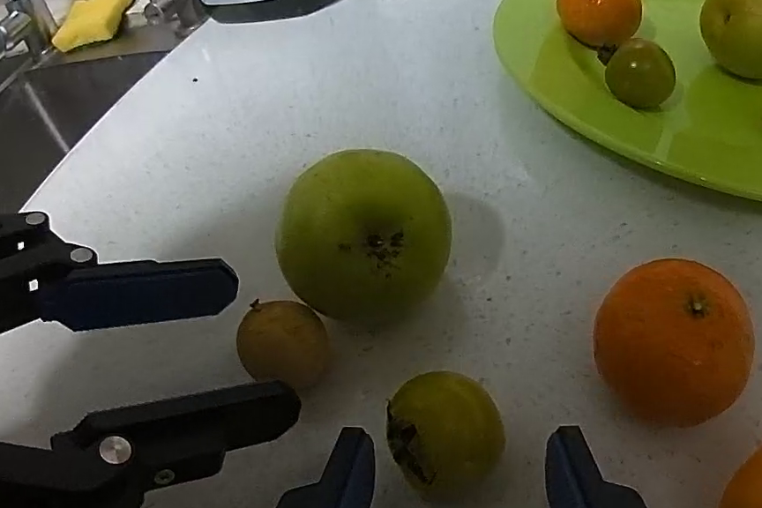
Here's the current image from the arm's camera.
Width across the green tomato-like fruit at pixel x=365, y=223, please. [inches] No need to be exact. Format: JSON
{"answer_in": 2}

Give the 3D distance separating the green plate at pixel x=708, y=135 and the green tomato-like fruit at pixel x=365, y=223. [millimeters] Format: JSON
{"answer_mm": 143}

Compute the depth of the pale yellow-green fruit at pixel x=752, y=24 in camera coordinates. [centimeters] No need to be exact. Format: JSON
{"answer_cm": 18}

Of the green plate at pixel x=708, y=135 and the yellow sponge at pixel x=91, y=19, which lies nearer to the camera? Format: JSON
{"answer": "green plate"}

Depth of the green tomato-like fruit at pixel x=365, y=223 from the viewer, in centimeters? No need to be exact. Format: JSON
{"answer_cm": 13}

